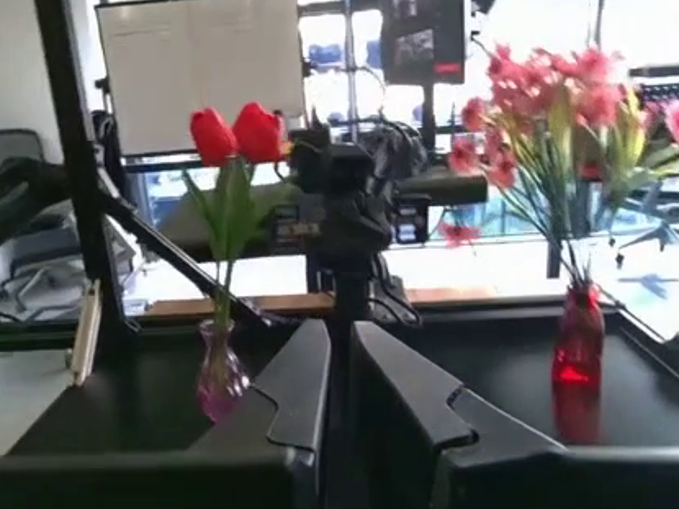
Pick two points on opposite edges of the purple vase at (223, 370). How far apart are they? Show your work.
Physical span ≈ 4.8 cm
Edges: (200, 370), (244, 370)
Span in the image = 244 - 200 = 44 px
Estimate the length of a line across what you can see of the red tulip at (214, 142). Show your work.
Physical span ≈ 4.6 cm
Edges: (202, 109), (223, 163)
Span in the image = √((223 - 202)² + (163 - 109)²) = 58 px
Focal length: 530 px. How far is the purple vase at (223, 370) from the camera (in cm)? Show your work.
Depth = focal length · physical span / span in the image = 530 · 4.8 / 44 = 57.8 cm
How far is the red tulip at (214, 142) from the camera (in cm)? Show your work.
Depth = focal length · physical span / span in the image = 530 · 4.6 / 58 = 42.0 cm
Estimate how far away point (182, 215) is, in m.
1.358
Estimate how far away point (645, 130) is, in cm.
54.0
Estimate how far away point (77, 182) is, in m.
0.721
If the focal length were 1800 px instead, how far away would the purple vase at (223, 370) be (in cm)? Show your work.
Depth = focal length · physical span / span in the image = 1800 · 4.8 / 44 = 196.4 cm
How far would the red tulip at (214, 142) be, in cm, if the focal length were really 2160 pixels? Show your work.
Depth = focal length · physical span / span in the image = 2160 · 4.6 / 58 = 171.3 cm
